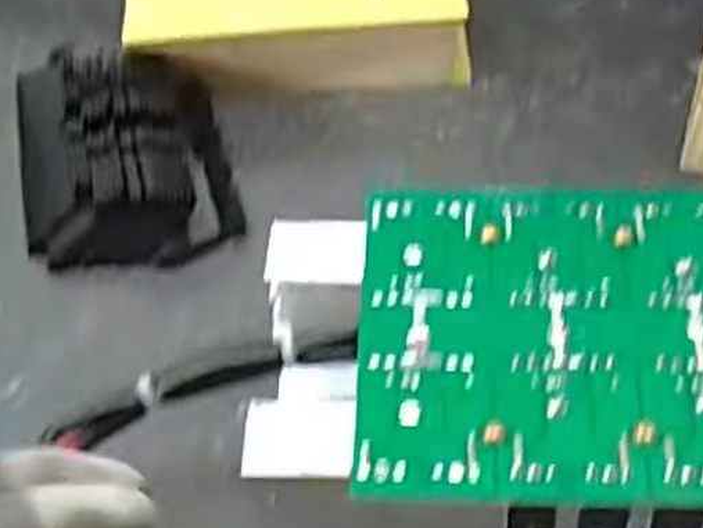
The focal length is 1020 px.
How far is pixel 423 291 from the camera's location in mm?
352

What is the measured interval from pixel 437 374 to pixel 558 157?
21.4 cm

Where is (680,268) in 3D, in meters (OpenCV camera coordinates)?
(0.115, 0.002, 0.352)

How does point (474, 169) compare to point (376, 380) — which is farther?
point (474, 169)

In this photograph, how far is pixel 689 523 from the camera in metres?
0.31

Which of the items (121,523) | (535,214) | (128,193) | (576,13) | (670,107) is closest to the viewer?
(121,523)

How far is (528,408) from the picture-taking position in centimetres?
31.9

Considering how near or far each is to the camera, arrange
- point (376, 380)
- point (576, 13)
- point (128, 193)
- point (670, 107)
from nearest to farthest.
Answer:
point (376, 380)
point (128, 193)
point (670, 107)
point (576, 13)

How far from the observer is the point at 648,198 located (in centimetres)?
37.5

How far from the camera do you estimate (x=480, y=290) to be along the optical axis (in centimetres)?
35.2

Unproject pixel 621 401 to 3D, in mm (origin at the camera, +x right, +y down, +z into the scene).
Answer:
(86, 44, 319)

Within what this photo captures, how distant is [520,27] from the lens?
576mm

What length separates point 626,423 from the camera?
1.027 feet

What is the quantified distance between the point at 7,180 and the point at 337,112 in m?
0.17

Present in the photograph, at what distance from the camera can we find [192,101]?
1.766ft

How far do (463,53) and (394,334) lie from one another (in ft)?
0.81

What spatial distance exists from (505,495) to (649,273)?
10.1cm

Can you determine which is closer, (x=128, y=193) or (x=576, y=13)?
(x=128, y=193)

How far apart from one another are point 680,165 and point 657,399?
0.692 ft

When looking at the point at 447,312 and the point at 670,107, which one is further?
the point at 670,107

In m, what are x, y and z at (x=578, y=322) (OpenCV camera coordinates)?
(0.077, 0.020, 0.339)

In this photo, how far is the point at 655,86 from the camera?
0.54 metres

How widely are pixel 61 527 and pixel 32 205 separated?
0.28 meters
